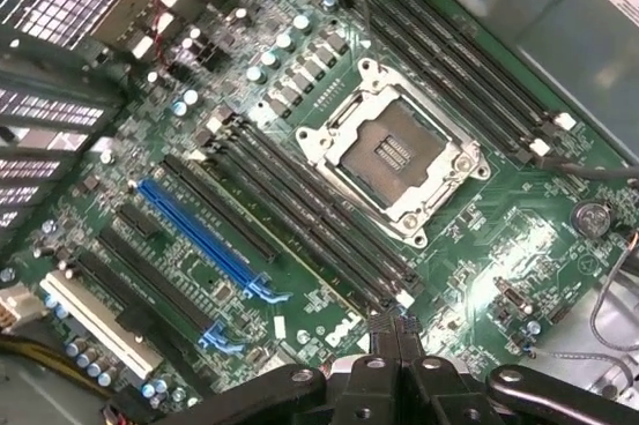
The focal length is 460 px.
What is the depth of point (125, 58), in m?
0.27
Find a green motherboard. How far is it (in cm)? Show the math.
Location: (502, 266)
Endpoints: (168, 87), (546, 334)
Size in the image = sqrt((546 - 168)**2 + (334 - 87)**2) = 452 px
Actual size ~ 27.7 cm
Distance from the camera = focal length * actual size / size in the image = 460 * 27.7 / 452 = 28.2 cm
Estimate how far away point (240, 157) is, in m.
0.28
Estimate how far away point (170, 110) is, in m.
0.28
